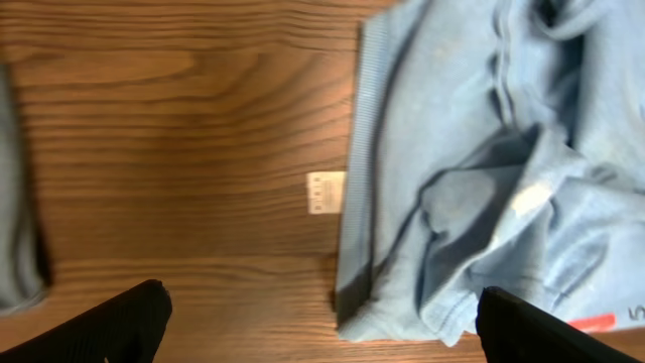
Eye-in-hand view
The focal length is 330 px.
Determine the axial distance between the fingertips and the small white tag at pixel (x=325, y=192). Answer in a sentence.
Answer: That'd be 10.9cm.
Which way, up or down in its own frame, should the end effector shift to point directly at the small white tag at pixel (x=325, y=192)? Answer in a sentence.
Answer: Move down.
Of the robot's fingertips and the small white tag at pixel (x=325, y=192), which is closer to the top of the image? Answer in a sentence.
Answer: The small white tag at pixel (x=325, y=192) is closer to the top edge than the robot's fingertips.
